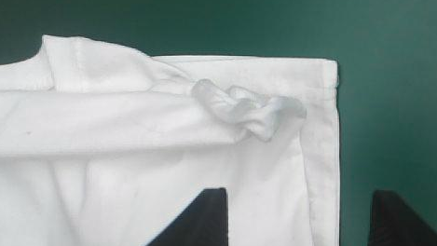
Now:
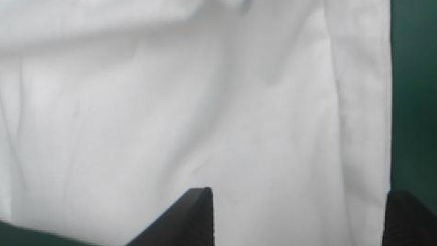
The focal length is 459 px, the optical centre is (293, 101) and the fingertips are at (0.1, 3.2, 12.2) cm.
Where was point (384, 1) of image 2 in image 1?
[335, 135]
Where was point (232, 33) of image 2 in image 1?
[243, 149]
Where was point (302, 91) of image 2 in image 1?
[283, 186]
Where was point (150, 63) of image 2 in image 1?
[191, 165]
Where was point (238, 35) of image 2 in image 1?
[244, 150]
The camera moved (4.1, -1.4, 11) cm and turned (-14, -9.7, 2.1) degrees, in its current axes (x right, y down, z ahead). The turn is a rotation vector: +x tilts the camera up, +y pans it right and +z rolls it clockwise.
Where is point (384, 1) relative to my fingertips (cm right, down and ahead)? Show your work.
Same point in image 1: (335, 135)
Lens distortion: small
Corrected for the turn = (335, 135) rotated by (14, 9.7, -2.1) degrees = (416, 18)
Parallax in x = 416 - 384 = 32 px
Pixels from centre = 416 - 293 = 123 px
Depth = (focal length * move right - pixels from centre * move ahead) / parallax = (459 * 4.1 - 123 * 11) / 32 = (1881.9 - 1353) / 32 = 528.9 / 32 = 16.5 cm
Right of the camera = (x - centre x) * depth / focal length = (384 - 293) * 16.5 / 459 = 3.3 cm
Down from the camera = (y - centre y) * depth / focal length = (1 - 101) * 16.5 / 459 = -3.6 cm
Offset = (right, down, depth) - fingertips = (3.3, -3.6, 16.5) - (0.1, 3.2, 12.2) = (3.2, -6.8, 4.3) cm
Between the fingers? no
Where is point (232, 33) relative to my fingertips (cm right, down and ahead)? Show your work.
Same point in image 1: (243, 149)
Lens distortion: small
Corrected for the turn = (243, 149) rotated by (14, 9.7, -2.1) degrees = (321, 36)
Parallax in x = 321 - 232 = 89 px
Pixels from centre = 321 - 293 = 28 px
Depth = (focal length * move right - pixels from centre * move ahead) / parallax = (459 * 4.1 - 28 * 11) / 89 = (1881.9 - 308) / 89 = 1573.9 / 89 = 17.7 cm
Right of the camera = (x - centre x) * depth / focal length = (232 - 293) * 17.7 / 459 = -2.4 cm
Down from the camera = (y - centre y) * depth / focal length = (33 - 101) * 17.7 / 459 = -2.6 cm
Offset = (right, down, depth) - fingertips = (-2.4, -2.6, 17.7) - (0.1, 3.2, 12.2) = (-2.5, -5.8, 5.5) cm
Between the fingers? no
